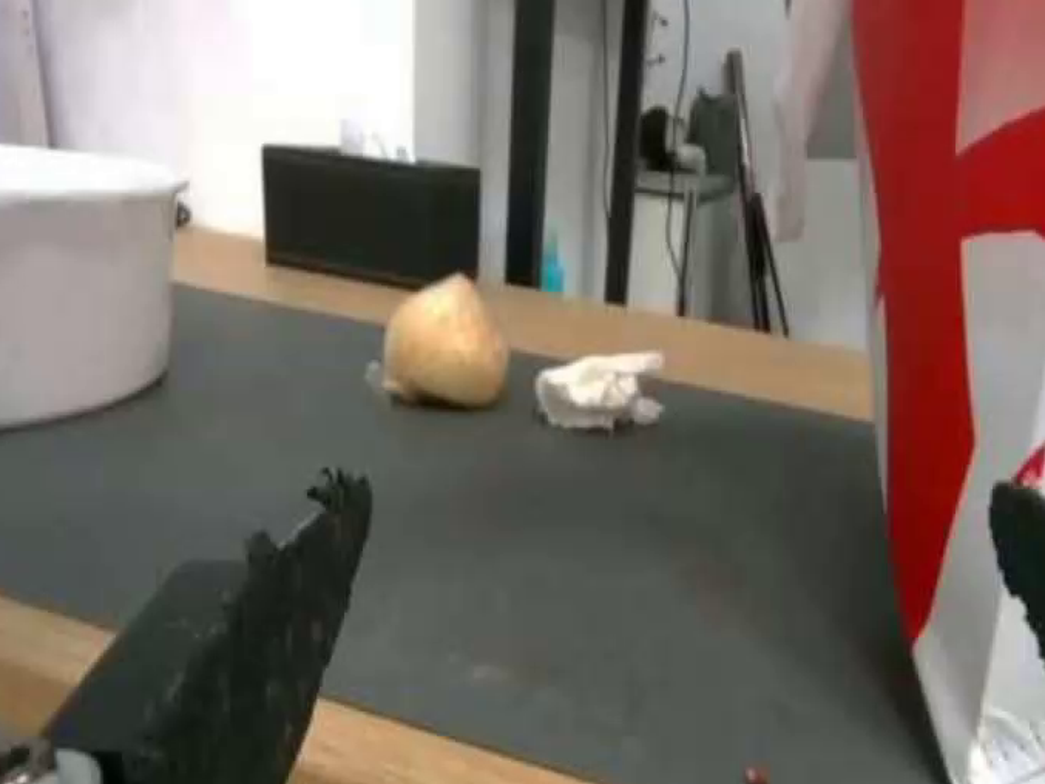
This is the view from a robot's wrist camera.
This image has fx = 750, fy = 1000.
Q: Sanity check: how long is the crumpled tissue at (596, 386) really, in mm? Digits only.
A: 69
